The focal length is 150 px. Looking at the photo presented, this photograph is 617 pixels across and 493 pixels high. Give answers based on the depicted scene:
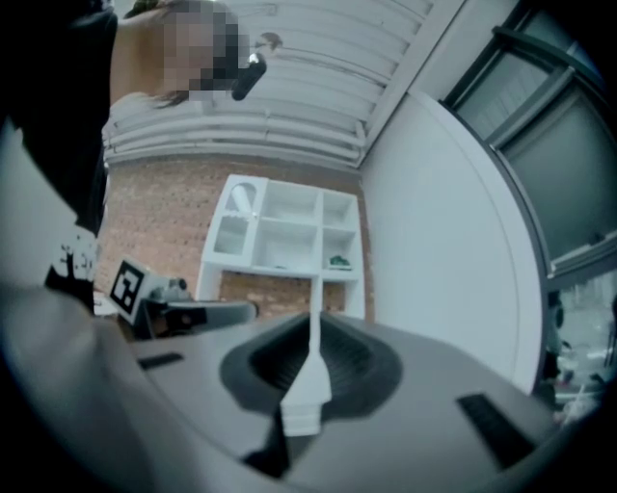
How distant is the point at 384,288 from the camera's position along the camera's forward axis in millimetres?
1107

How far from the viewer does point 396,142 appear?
1.05m

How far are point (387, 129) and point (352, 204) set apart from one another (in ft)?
3.17

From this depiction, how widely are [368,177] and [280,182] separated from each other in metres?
1.06

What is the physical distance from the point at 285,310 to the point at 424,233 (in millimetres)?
1098

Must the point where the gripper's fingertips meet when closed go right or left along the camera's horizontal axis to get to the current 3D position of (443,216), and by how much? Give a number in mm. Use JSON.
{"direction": "right", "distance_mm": 756}

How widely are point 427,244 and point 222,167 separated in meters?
1.96

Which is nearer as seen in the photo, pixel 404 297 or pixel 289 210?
pixel 404 297

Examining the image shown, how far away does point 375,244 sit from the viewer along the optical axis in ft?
4.29

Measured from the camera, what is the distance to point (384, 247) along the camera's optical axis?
3.873 ft

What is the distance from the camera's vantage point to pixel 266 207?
1.11 meters

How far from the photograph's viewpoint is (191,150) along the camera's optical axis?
4.238ft

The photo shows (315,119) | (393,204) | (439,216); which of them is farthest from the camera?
(315,119)

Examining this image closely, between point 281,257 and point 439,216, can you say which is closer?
point 439,216

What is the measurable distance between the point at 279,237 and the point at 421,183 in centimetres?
111.5

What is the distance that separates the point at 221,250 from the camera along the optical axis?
2.530ft

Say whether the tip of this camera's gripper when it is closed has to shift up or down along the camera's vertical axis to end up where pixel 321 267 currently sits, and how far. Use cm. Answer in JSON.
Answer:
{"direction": "down", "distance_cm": 9.9}

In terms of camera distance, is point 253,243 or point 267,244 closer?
point 253,243

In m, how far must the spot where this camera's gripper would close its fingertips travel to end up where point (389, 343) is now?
0.07

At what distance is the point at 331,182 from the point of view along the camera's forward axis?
1558mm

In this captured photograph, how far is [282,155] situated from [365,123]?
3.411ft

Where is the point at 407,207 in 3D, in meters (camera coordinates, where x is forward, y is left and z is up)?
(0.946, -0.710, 0.259)

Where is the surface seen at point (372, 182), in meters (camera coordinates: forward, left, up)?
(1.438, -0.663, 0.650)

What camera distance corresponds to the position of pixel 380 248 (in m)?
1.23

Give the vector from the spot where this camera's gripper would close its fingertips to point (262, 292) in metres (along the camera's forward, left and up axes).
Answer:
(0.925, 0.360, -0.325)

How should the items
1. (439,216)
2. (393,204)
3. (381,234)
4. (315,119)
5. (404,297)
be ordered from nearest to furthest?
(439,216)
(404,297)
(393,204)
(381,234)
(315,119)

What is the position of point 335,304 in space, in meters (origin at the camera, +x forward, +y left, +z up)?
(1.118, -0.193, -0.509)
